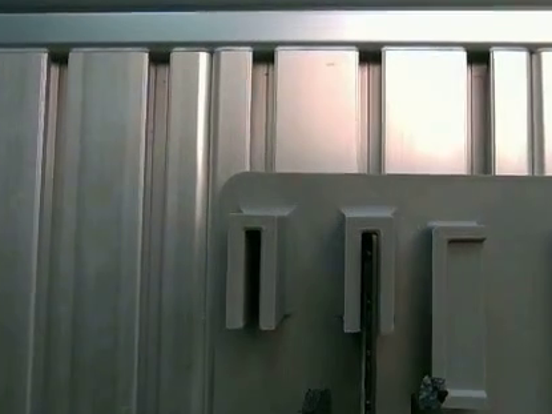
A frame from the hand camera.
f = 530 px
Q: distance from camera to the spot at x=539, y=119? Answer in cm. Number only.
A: 18.2
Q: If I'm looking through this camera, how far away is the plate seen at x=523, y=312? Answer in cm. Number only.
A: 17.6
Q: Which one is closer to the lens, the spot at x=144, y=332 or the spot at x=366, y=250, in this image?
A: spot at x=366, y=250
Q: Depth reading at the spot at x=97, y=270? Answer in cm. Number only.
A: 20.0
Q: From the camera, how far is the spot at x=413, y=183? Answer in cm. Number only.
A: 18.1
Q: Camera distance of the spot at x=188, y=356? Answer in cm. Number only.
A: 19.6
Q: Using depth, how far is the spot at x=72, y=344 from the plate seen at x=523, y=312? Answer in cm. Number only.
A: 16.1
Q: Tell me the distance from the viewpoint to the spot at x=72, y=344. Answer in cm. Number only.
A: 20.1
